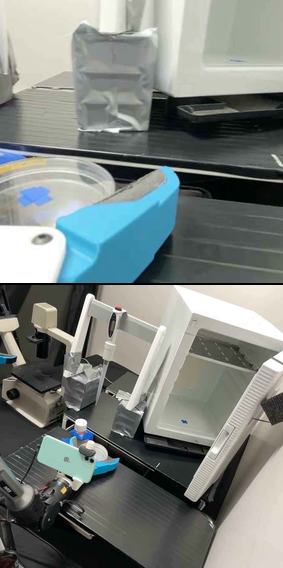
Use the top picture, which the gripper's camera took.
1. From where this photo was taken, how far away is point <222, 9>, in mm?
638 millimetres
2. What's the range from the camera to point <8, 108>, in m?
0.416 metres
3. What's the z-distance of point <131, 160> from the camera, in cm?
28.0 centimetres
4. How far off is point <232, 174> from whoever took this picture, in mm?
265 millimetres
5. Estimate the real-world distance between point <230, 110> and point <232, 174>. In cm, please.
12.2 centimetres
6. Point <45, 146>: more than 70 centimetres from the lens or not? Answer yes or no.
No
